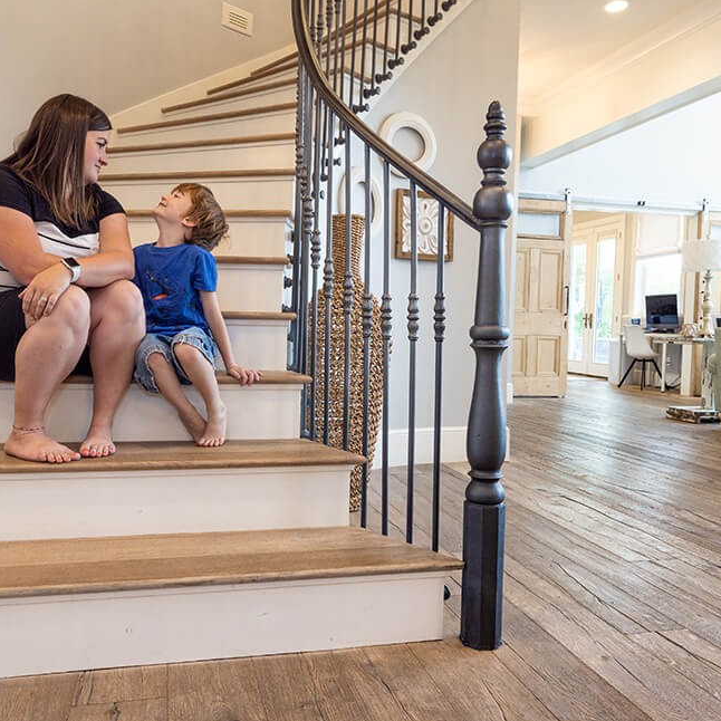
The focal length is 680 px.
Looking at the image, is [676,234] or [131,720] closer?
[131,720]

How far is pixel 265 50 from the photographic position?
4426mm

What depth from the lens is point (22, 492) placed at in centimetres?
152

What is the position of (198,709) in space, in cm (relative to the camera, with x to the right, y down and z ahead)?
(-30, 64, 125)

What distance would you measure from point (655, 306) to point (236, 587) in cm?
837

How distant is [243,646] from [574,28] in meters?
5.79

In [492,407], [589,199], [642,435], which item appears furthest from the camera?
[589,199]

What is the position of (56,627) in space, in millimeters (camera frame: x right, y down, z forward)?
(-597, 525, 1335)

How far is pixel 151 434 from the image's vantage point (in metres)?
1.85

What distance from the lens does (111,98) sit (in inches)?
154

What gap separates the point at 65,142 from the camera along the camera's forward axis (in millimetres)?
1791

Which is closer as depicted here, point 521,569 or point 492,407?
point 492,407

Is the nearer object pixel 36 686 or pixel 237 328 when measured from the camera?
pixel 36 686

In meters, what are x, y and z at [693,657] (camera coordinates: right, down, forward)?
(0.74, 0.66, 1.52)

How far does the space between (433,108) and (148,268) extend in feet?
6.84

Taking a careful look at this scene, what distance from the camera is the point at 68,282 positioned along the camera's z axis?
158 centimetres

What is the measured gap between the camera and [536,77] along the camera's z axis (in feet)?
22.3

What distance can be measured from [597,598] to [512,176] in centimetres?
497

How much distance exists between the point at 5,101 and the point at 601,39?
4.85 metres

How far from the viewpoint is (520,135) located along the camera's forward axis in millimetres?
7668

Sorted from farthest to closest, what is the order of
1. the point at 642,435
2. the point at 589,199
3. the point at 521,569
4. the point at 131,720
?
the point at 589,199
the point at 642,435
the point at 521,569
the point at 131,720

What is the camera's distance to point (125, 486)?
5.18 ft

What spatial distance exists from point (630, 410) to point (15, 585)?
19.7 feet
